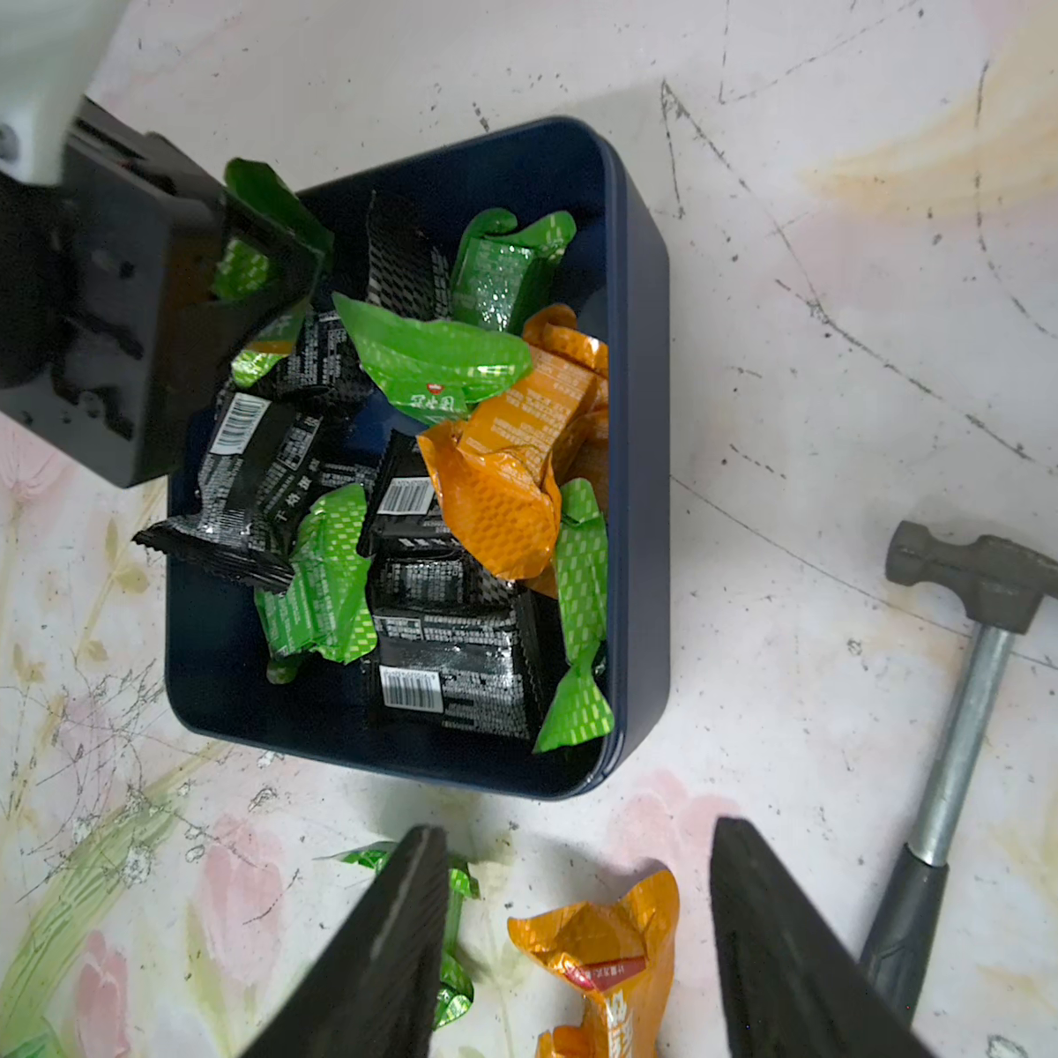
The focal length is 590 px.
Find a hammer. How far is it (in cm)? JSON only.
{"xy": [1001, 578], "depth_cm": 16.3}
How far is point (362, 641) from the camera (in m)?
0.221
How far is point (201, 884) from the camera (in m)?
0.299
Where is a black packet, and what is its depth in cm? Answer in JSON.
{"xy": [260, 472], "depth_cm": 22.9}
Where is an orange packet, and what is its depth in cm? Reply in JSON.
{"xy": [607, 949], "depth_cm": 19.4}
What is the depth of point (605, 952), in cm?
19.4
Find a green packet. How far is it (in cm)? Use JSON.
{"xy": [443, 365], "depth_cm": 18.6}
